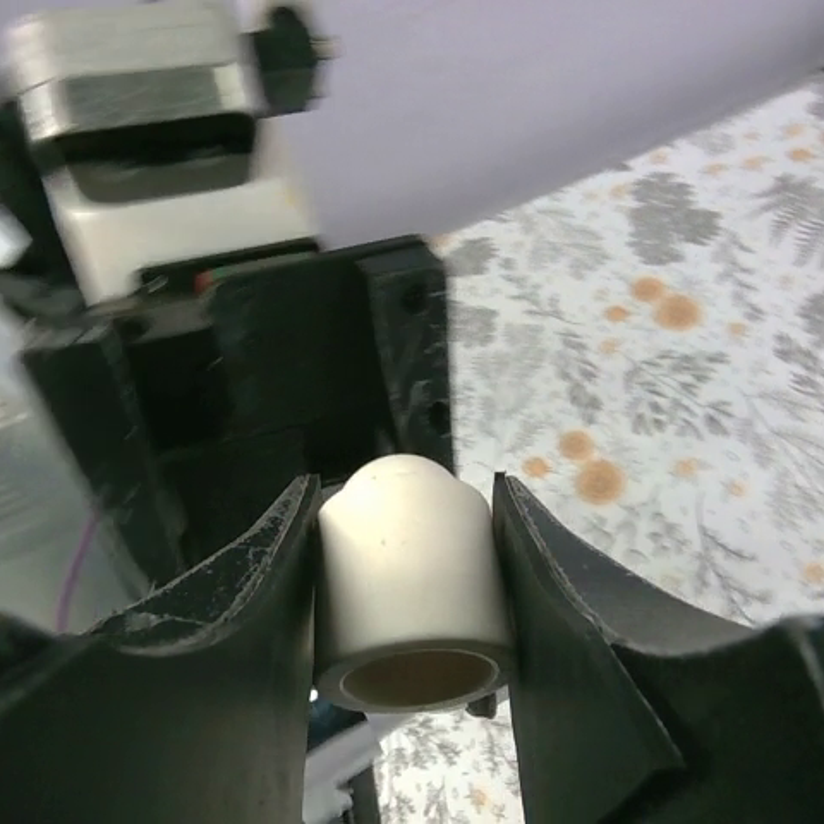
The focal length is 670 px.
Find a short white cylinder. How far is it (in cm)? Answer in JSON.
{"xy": [412, 627], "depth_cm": 10.2}
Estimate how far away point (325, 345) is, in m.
0.166
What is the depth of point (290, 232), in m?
0.176
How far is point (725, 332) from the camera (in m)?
0.585
